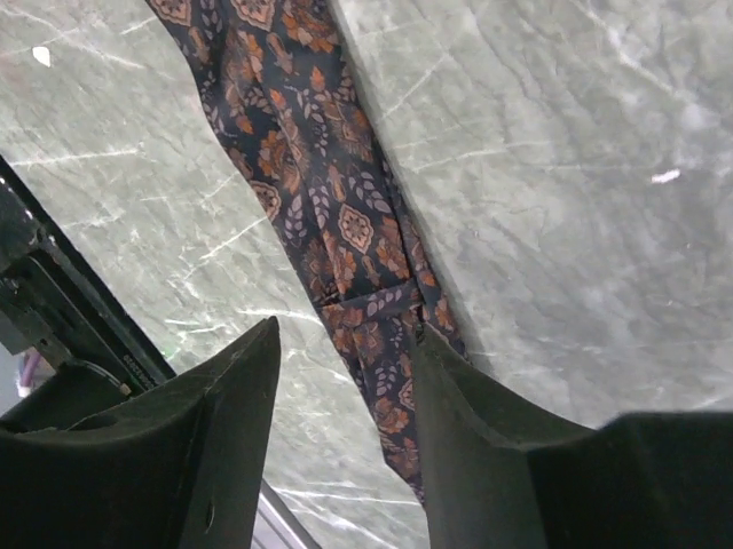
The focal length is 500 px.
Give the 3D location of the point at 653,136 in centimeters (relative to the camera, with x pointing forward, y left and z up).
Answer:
(16.2, -9.4, 4.5)

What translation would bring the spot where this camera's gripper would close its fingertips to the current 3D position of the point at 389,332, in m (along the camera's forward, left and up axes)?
(0.074, -0.018, -0.008)

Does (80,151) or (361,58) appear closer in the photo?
(361,58)

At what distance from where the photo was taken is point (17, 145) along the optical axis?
10.13 inches

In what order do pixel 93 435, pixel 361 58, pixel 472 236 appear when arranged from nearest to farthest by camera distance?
1. pixel 93 435
2. pixel 361 58
3. pixel 472 236

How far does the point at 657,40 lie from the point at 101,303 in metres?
0.304

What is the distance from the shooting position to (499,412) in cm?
8.1

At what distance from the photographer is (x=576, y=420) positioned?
0.747 feet

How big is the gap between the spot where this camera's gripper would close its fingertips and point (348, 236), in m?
0.066

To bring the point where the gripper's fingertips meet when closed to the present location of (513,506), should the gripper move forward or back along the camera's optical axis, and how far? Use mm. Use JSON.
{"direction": "back", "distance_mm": 97}

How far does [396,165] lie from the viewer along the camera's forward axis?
0.195 metres

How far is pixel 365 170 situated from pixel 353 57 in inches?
1.61

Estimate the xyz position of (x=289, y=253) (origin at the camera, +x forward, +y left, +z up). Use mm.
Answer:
(221, 34, 9)

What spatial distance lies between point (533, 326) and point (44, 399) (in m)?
0.269

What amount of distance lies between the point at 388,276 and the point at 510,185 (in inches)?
2.37

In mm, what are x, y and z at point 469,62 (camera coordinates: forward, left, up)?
(168, -35, 72)

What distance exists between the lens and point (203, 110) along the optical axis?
0.211 m

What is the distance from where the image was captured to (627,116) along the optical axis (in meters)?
0.161

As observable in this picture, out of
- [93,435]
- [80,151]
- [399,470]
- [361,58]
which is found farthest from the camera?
[399,470]

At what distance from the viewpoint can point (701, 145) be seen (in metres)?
0.158

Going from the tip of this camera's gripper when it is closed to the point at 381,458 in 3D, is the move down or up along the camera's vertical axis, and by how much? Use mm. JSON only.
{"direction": "down", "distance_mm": 88}

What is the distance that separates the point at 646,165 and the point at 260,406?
0.146 metres

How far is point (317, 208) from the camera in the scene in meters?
0.206

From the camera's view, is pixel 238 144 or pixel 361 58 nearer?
pixel 361 58

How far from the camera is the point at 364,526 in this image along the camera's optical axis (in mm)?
326

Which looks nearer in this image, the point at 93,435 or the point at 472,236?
the point at 93,435

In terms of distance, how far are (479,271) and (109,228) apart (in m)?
0.196
